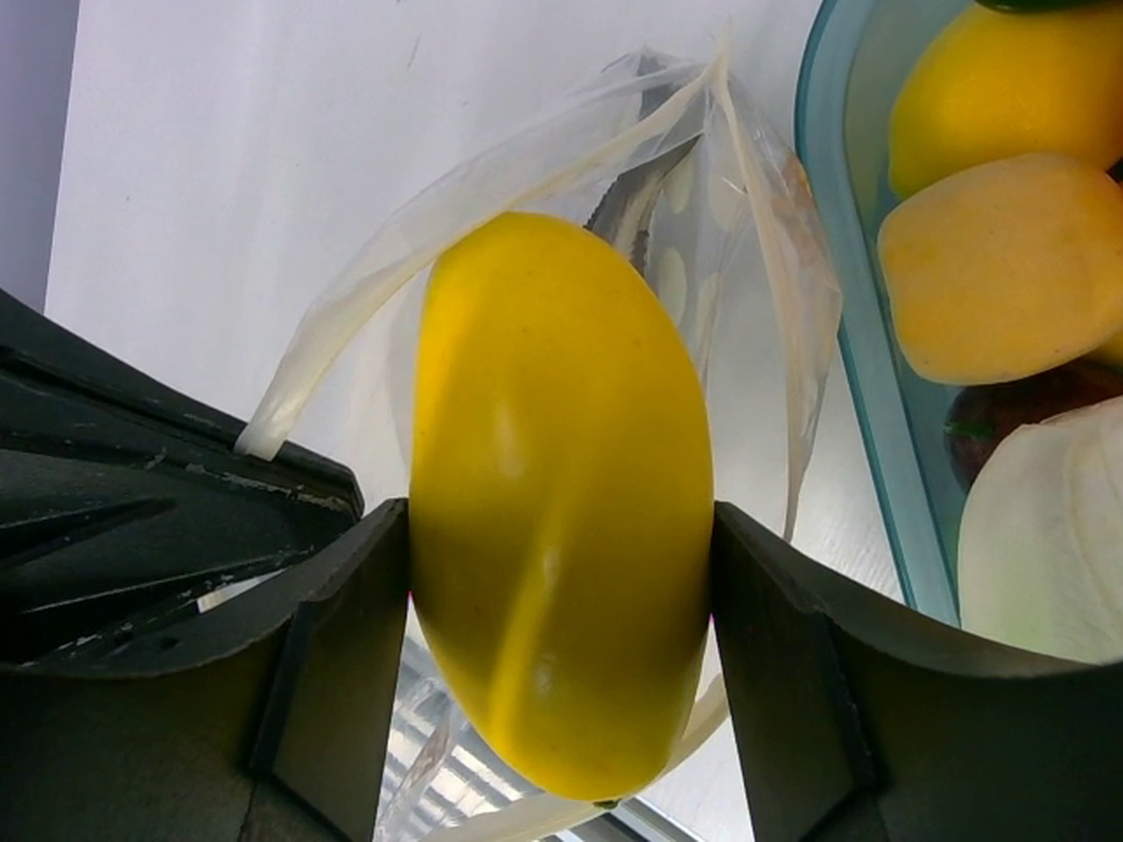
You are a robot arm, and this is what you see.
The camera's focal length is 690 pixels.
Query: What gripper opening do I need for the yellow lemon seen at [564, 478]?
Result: approx. 55 millimeters
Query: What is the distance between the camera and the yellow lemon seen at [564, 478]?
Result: approx. 110 millimeters
